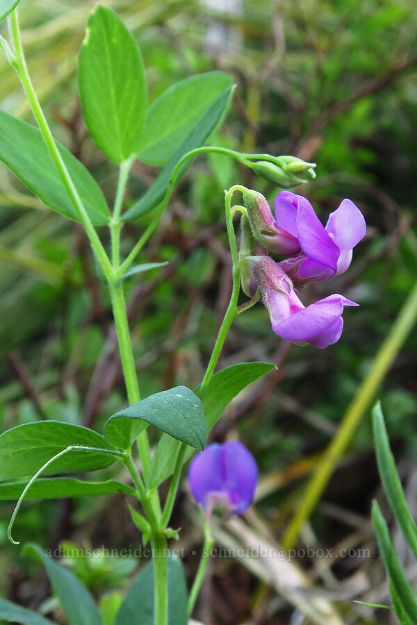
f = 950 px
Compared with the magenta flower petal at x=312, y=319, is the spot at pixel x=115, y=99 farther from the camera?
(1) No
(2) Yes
(2) Yes

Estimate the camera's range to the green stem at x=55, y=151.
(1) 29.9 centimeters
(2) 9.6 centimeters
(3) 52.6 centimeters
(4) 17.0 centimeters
(4) 17.0 centimeters

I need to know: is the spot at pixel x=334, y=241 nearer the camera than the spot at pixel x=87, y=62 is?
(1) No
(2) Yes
(2) Yes

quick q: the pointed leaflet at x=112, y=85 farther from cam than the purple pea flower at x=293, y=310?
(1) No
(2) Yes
(2) Yes

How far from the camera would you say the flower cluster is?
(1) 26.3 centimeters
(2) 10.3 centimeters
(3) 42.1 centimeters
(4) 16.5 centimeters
(4) 16.5 centimeters

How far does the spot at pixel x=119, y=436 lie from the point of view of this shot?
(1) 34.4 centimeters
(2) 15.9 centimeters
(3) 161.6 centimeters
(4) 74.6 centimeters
(2) 15.9 centimeters

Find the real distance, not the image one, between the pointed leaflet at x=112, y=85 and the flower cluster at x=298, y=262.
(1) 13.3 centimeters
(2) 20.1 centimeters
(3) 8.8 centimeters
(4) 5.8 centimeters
(4) 5.8 centimeters

